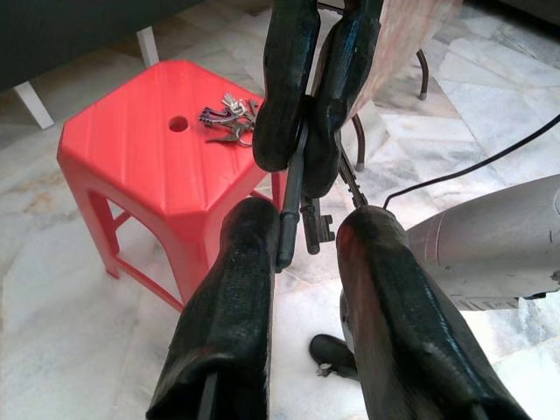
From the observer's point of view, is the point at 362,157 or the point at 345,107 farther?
the point at 362,157

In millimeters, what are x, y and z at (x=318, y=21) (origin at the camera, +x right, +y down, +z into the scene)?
(13, -65, 123)

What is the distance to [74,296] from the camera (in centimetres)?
81.8

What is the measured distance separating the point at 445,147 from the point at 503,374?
2.342ft

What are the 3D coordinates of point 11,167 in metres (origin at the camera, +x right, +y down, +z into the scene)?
(-0.762, -0.110, 0.993)

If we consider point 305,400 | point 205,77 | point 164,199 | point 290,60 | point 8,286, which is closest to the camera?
point 290,60

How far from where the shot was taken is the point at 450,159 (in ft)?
3.828

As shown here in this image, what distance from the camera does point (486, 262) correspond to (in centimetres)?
26.4

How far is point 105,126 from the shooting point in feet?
1.695

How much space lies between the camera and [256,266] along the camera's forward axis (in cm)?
6.9

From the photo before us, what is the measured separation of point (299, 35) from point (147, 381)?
792 millimetres

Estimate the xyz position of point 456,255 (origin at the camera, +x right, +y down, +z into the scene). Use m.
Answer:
(0.141, 0.040, 0.283)

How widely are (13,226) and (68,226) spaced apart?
0.138 meters

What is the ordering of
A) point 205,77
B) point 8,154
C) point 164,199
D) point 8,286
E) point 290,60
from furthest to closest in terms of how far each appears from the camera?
point 8,154 → point 8,286 → point 205,77 → point 164,199 → point 290,60

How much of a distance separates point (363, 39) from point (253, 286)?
9.7 cm

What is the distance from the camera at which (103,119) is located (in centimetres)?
52.3

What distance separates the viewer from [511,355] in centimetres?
80.7

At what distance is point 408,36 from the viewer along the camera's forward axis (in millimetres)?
878

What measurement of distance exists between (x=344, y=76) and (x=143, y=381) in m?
0.793

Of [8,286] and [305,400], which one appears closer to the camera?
[305,400]

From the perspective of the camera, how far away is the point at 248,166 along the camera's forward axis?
0.486 m

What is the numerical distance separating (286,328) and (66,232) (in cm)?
60.9

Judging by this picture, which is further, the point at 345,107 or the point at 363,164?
the point at 363,164
